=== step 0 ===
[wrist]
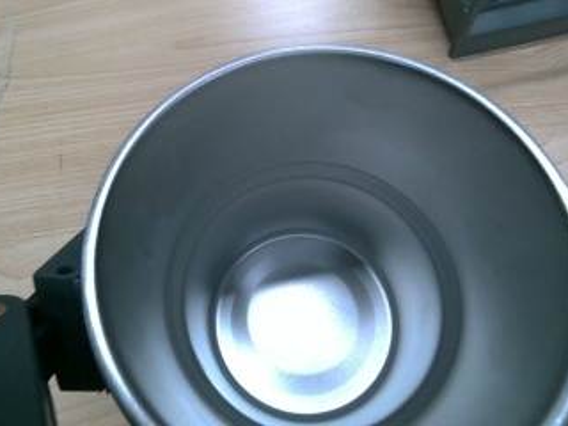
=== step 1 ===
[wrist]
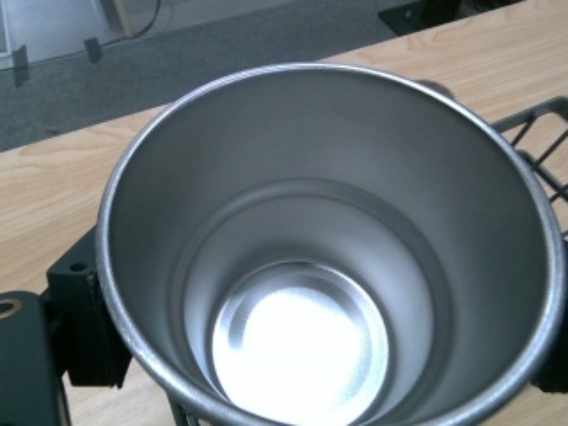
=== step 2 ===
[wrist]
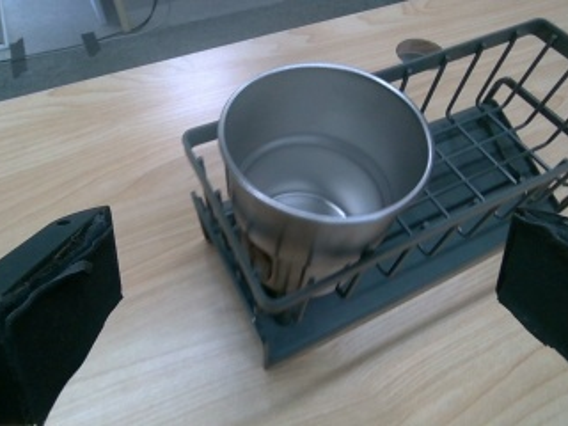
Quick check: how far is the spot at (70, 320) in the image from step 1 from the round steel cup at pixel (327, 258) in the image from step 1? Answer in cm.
About 7.3 centimeters
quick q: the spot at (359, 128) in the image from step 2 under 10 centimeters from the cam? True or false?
False
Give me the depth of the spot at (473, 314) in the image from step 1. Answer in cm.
About 8.1 centimeters
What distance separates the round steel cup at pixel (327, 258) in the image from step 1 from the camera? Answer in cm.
About 12.0 centimeters
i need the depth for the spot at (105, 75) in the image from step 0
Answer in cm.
About 18.4 centimeters
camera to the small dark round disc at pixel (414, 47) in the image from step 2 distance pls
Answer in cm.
About 38.4 centimeters
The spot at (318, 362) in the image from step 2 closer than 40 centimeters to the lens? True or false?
True
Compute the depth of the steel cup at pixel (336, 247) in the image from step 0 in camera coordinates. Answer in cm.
About 12.0 centimeters
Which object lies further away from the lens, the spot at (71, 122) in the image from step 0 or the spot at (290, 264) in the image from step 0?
The spot at (71, 122) in the image from step 0
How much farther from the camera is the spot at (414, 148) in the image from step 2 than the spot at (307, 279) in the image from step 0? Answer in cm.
3.6 centimeters
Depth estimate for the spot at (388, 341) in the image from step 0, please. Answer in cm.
About 10.9 centimeters
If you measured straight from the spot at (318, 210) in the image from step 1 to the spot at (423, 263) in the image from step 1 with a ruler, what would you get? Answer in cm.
About 3.1 centimeters
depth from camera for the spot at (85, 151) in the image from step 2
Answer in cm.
About 29.5 centimeters
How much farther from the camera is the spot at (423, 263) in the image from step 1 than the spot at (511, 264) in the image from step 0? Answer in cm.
2.3 centimeters
